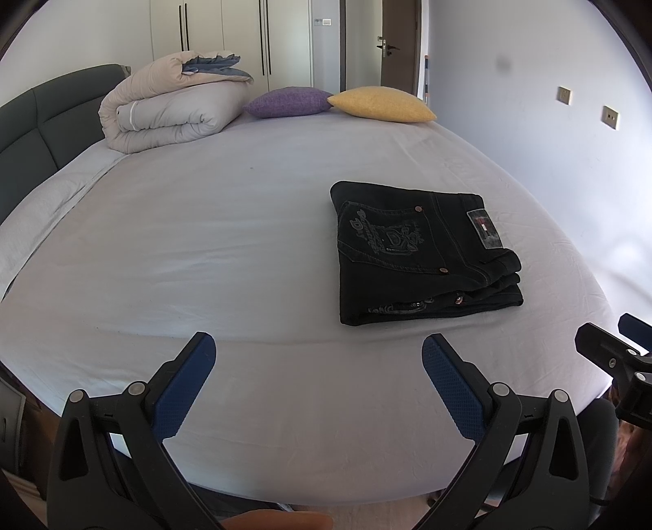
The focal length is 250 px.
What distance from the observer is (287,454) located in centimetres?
15.7

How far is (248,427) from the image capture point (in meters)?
0.172

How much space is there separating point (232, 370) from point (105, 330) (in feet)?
0.627

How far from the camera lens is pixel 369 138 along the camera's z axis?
63.3cm

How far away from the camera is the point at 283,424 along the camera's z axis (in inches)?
6.92

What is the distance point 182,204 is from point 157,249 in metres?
0.128

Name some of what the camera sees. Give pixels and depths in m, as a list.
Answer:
- bed [171, 228]: 0.376 m

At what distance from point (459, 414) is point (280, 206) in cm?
38.2

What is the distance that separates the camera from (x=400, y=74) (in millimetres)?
2042

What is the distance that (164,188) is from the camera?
483mm

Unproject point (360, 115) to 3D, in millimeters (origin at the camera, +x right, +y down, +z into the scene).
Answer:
(161, -548, 831)

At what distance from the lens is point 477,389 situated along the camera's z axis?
64mm

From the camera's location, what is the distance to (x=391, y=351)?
0.220 m

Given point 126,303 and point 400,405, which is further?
point 126,303

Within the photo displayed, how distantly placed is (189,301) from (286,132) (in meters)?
0.620

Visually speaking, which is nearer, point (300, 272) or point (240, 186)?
point (300, 272)

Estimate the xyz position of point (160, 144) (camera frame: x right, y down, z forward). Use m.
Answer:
(-0.589, -0.443, 0.750)

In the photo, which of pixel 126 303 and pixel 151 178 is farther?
pixel 151 178
